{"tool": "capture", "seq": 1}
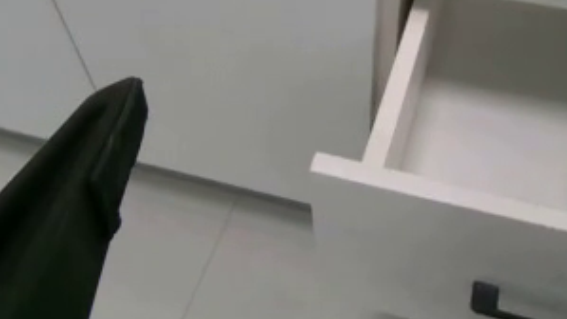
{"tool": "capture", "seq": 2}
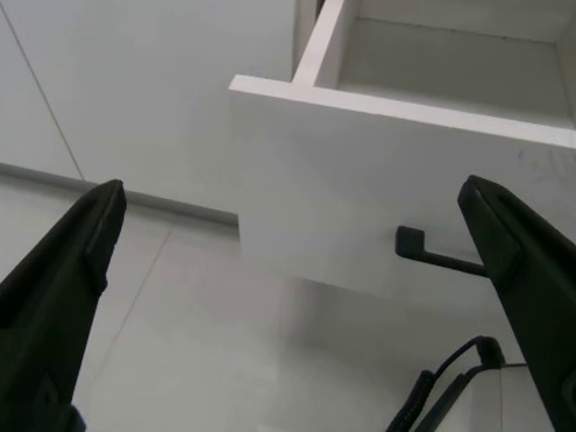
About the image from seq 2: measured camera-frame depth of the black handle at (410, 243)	13.5 in
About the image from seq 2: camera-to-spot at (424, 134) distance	11.0 in
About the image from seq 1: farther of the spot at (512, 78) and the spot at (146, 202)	the spot at (146, 202)
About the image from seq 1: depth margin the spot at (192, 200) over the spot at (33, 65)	7.1 in
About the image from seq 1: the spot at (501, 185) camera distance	24.3 in
